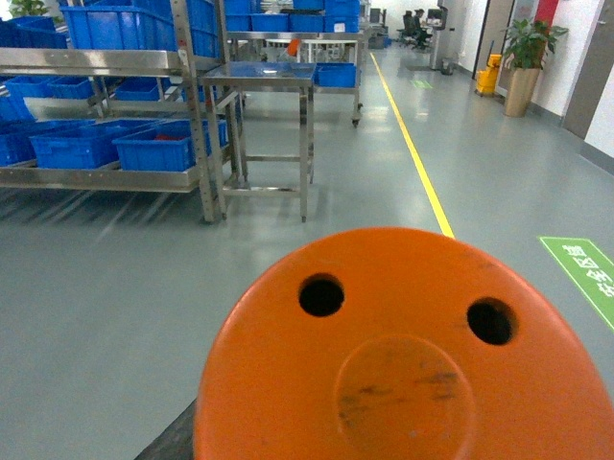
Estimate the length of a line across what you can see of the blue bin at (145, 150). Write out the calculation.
True size ≈ 35.7 cm
Endpoints: (119, 155), (191, 143)
Size in pixels = √((191 − 119)² + (155 − 143)²) = 73 px
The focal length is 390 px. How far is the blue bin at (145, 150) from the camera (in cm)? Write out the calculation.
Depth = focal length × true size / size in pixels = 390 × 35.7 / 73 = 190.7 cm
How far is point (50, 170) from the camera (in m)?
1.951
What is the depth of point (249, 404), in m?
0.066
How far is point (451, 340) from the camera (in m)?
0.072
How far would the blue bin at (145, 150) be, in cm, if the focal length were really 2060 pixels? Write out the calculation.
Depth = focal length × true size / size in pixels = 2060 × 35.7 / 73 = 1007.4 cm
